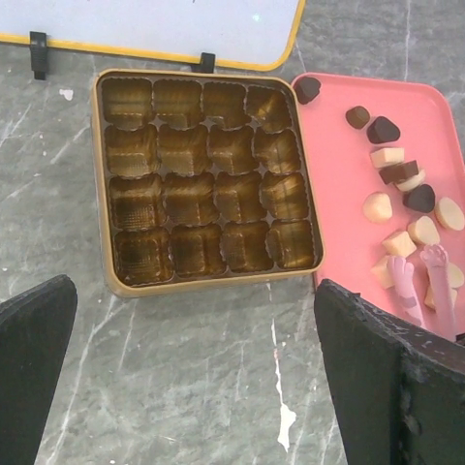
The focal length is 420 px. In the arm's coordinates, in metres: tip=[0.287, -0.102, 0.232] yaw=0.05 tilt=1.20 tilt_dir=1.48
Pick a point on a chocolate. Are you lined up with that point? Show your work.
Chocolate: pixel (384, 131)
Spot straight below the gripper: (115, 324)
Gap right in the image ~ 0.271 m
Gap up in the image ~ 0.216 m
Image right, in the arm's axes = (cos(yaw), sin(yaw)) = (cos(0.05), sin(0.05)) = (0.999, 0.050)
Image up, in the arm's axes = (-sin(yaw), cos(yaw)) = (-0.050, 0.999)
Move = gap right * image right + gap up * image up = 0.271 * (0.999, 0.050) + 0.216 * (-0.050, 0.999) = (0.260, 0.229) m
Target = tip + move = (0.287, -0.102) + (0.260, 0.229) = (0.547, 0.127) m
Length of the move = sqrt(0.260**2 + 0.229**2) = 0.346 m
Lined up (within 0.02 m)? 0.346 >= 0.02, so no
